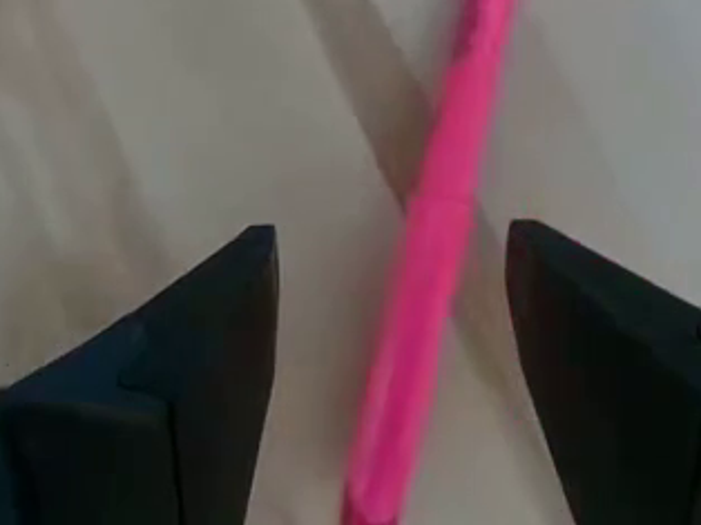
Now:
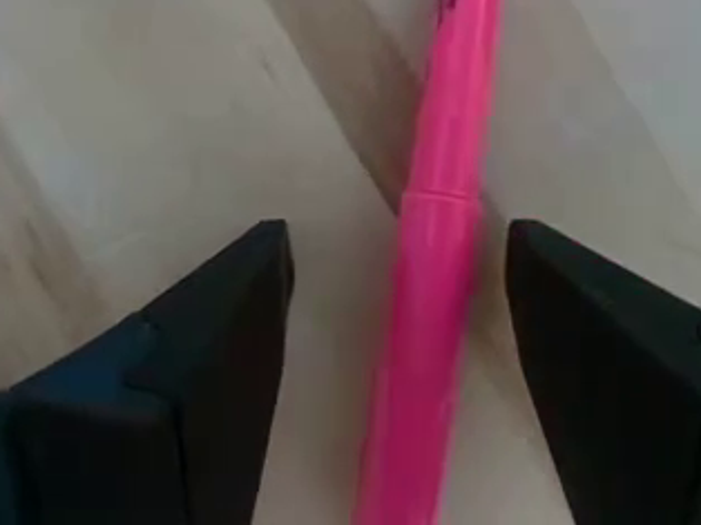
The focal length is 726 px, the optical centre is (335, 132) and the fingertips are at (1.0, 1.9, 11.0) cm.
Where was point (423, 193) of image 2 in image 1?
[431, 198]
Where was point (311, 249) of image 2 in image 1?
[336, 249]
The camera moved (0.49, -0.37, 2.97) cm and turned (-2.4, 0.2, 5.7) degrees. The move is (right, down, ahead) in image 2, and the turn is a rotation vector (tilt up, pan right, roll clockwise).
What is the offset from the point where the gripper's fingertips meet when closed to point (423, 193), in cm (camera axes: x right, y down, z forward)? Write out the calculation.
Same point in image 1: (431, 198)
Lens distortion: small
Corrected for the turn = (431, 198) rotated by (2.4, -0.2, -5.7) degrees = (433, 158)
Parallax in y = 158 − 193 = -35 px
Pixels from centre = 158 − 132 = 26 px
Depth = (focal length × move down − pixels from centre × move ahead) ÷ parallax = (726 × (-0.37) − 26 × 2.97) ÷ (-35) = (-268.62 − 77.22) ÷ (-35) = -345.84 ÷ (-35) = 9.9 cm
Right of the camera = (x − centre x) × depth ÷ focal length = (423 − 335) × 9.9 ÷ 726 = 1.2 cm
Down from the camera = (y − centre y) × depth ÷ focal length = (193 − 132) × 9.9 ÷ 726 = 0.8 cm
Offset = (right, down, depth) − fingertips = (1.2, 0.8, 9.9) − (1.0, 1.9, 11.0) = (0.2, -1.1, -1.1) cm
Would the fingertips close on that exact spot? maybe
